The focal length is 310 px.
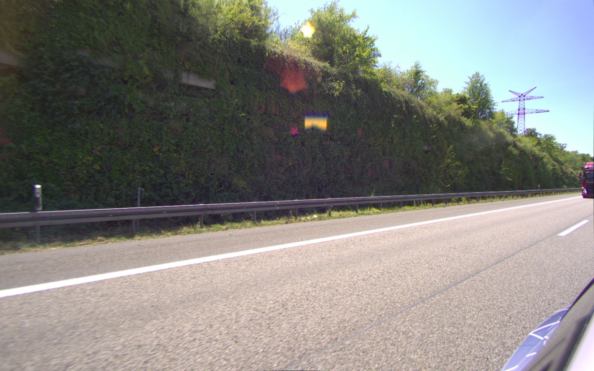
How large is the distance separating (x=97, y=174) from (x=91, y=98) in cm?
251

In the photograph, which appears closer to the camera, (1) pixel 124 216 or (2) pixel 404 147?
(1) pixel 124 216

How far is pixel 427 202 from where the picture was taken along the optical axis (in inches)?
793

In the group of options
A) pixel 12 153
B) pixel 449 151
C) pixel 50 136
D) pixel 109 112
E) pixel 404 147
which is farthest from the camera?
pixel 449 151

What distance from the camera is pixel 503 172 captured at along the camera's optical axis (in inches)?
1394

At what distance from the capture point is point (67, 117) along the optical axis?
32.5 feet

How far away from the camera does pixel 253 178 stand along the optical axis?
14.3m

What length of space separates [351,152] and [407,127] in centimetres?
782

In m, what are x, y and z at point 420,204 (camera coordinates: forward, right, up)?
(18.86, 7.81, -1.31)

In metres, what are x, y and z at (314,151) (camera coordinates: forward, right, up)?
(17.04, 1.19, 1.65)

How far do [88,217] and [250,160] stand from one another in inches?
297

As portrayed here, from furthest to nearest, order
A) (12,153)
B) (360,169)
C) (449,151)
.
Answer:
(449,151) > (360,169) > (12,153)

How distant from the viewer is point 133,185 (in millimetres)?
10832

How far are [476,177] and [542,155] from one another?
31888 millimetres

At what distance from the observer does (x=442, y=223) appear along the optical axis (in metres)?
11.2

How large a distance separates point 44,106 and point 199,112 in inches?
208

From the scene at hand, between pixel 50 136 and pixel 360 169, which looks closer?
pixel 50 136

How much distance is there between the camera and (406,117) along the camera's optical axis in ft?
79.3

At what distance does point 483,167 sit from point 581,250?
31018mm

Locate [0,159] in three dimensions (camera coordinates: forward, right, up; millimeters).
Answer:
(8871, -8455, 621)

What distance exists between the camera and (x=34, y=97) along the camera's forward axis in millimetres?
9404

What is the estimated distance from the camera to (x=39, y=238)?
25.0ft

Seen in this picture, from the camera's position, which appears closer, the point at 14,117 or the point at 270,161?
the point at 14,117
